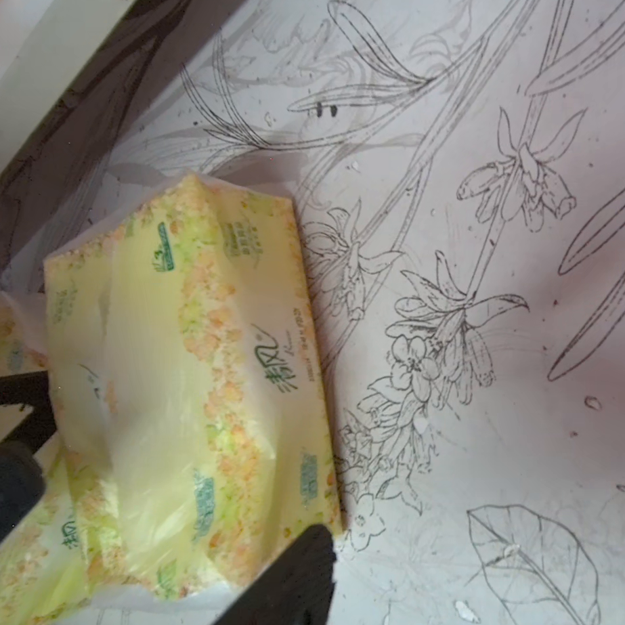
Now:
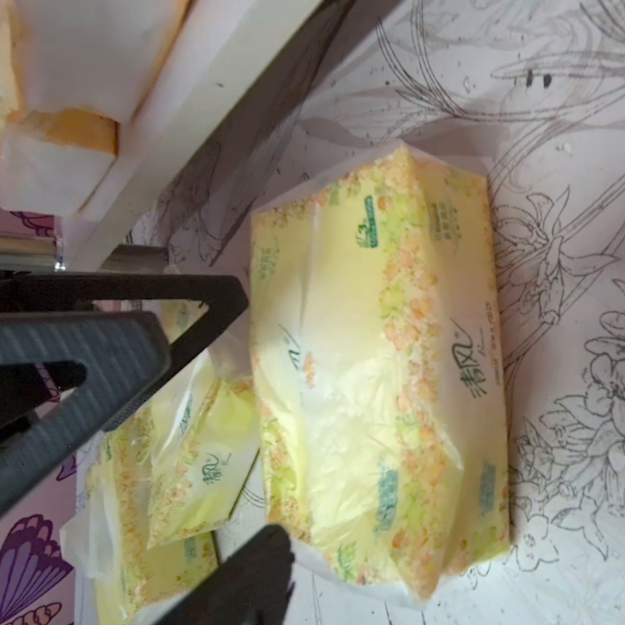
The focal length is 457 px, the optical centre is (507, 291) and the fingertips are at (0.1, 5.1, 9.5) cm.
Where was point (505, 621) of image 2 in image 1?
[347, 606]
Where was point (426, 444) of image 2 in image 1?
[238, 444]
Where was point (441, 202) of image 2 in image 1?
[238, 222]
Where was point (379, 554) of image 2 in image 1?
[198, 560]
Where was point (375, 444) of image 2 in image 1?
[188, 457]
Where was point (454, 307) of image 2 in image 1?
[256, 313]
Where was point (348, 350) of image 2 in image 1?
[151, 371]
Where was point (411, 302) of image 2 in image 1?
[209, 313]
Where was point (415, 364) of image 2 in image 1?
[218, 370]
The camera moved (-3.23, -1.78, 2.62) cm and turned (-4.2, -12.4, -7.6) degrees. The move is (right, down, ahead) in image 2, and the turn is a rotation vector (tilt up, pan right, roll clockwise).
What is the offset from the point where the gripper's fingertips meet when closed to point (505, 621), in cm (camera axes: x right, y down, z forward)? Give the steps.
Match in image 1: (347, 606)
Lens distortion: small
Corrected for the turn = (347, 606) rotated by (4.2, 12.4, 7.6) degrees = (422, 528)
Parallax in y = 528 − 621 = -93 px
Pixels from centre = 528 − 291 = 237 px
Depth = (focal length × move down − pixels from centre × move ahead) ÷ parallax = (457 × (-1.78) − 237 × 2.62) ÷ (-93) = (-813.46 − 620.94) ÷ (-93) = -1434.4 ÷ (-93) = 15.4 cm
Right of the camera ≈ -0.1 cm
Down from the camera ≈ 10.4 cm
From the fingertips = (right, down, depth) − fingertips = (-0.1, 10.4, 15.4) − (0.1, 5.1, 9.5) = (-0.2, 5.3, 5.9) cm
Between the fingers? no
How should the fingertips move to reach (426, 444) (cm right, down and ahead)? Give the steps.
Match in image 1: (238, 444)
Lens distortion: small
Corrected for the turn = (238, 444) rotated by (4.2, 12.4, 7.6) degrees = (348, 368)
Parallax in x = 348 − 426 = -78 px
Pixels from centre = 348 − 507 = -159 px
Depth = (focal length × move right − pixels from centre × move ahead) ÷ parallax = (457 × (-3.23) − (-159) × 2.62) ÷ (-78) = (-1476.11 − (-416.58)) ÷ (-78) = -1059.53 ÷ (-78) = 13.6 cm
Right of the camera ≈ -2.4 cm
Down from the camera ≈ 4.2 cm
From the fingertips = (right, down, depth) − fingertips = (-2.4, 4.2, 13.6) − (0.1, 5.1, 9.5) = (-2.5, -0.9, 4.1) cm
Between the fingers? no
